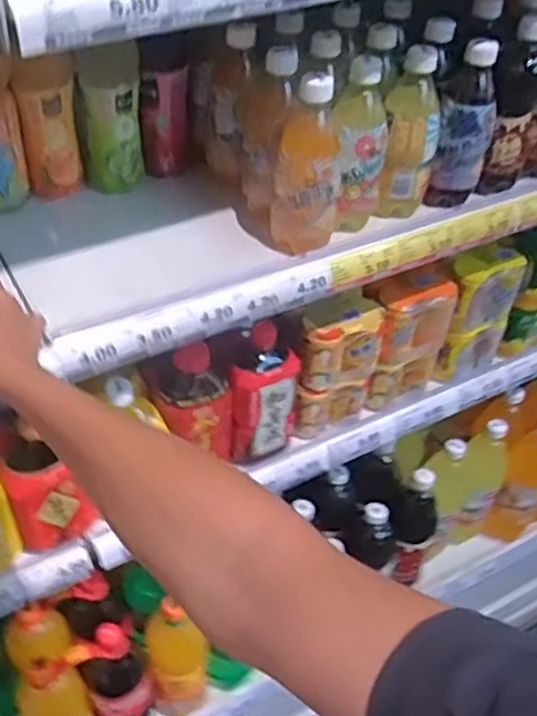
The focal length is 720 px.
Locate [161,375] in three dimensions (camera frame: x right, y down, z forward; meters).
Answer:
(-0.127, 0.021, 0.845)

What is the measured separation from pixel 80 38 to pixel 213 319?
0.977 feet

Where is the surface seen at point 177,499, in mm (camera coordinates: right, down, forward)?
(-50, 77, 389)

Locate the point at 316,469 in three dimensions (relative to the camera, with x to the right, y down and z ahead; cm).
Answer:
(6.5, 15.4, 99.9)

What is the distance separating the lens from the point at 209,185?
0.848 m

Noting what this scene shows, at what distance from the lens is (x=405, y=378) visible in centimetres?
102.8

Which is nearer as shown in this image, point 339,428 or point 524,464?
point 339,428

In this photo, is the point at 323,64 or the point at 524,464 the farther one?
the point at 524,464

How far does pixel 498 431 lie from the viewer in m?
1.175

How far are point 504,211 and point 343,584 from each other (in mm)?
641

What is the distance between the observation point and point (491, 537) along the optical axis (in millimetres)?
1314

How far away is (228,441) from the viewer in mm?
895

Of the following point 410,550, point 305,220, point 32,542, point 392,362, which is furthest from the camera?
point 410,550

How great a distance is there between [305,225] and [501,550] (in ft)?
2.803

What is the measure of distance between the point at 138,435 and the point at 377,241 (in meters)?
0.464

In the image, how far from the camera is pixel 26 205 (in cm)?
78.2

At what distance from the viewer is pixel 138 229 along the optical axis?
792 millimetres

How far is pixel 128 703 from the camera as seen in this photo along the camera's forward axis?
962 millimetres

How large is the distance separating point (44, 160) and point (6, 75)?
0.302 feet

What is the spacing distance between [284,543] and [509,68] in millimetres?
660

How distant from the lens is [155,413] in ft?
2.739

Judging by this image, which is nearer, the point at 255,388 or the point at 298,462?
the point at 255,388

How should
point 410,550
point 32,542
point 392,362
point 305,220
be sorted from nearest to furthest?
1. point 305,220
2. point 32,542
3. point 392,362
4. point 410,550
